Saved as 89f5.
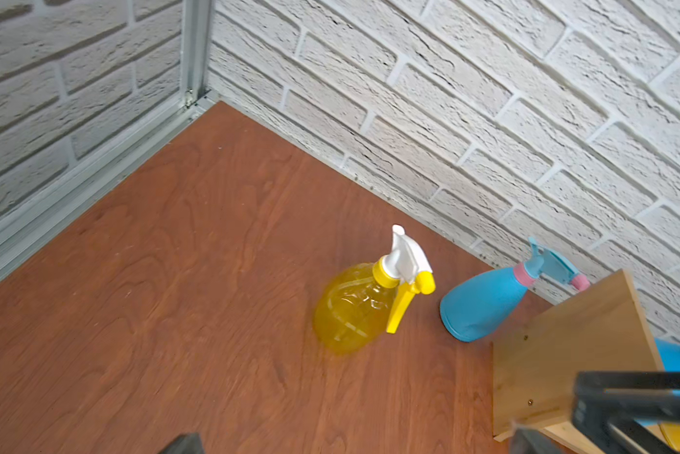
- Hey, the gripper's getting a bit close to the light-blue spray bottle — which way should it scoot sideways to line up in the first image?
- Right.
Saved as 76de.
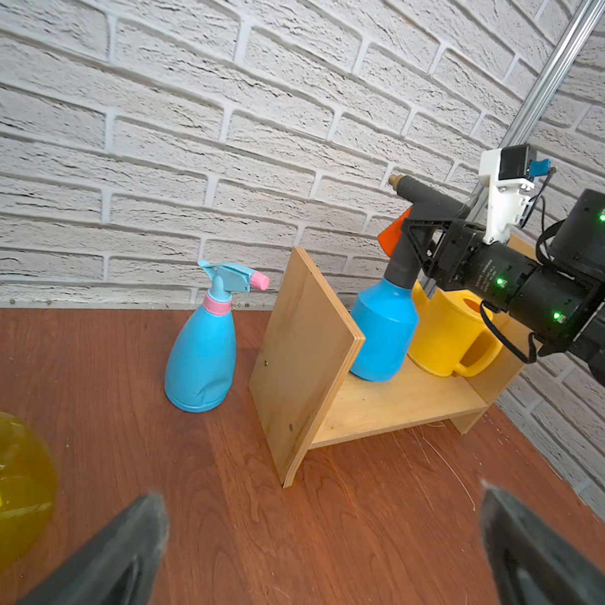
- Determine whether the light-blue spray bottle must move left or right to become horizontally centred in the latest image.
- Right.
